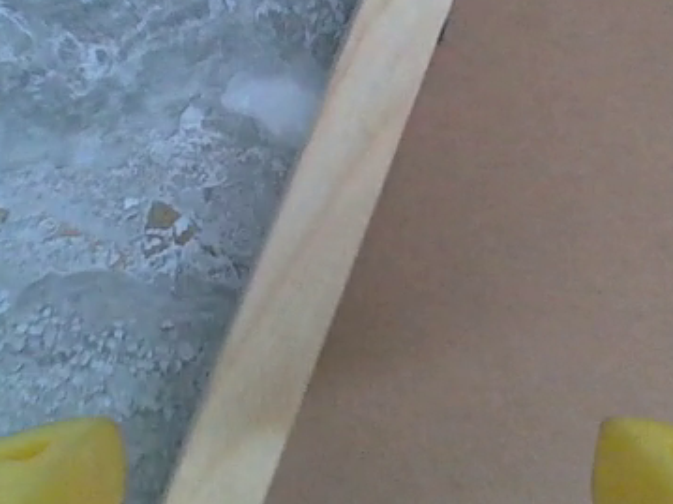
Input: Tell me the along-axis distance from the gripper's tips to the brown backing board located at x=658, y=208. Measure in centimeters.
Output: Approx. 6.6 centimeters.
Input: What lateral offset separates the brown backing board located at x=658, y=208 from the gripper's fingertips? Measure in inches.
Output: Right 2.4 inches.
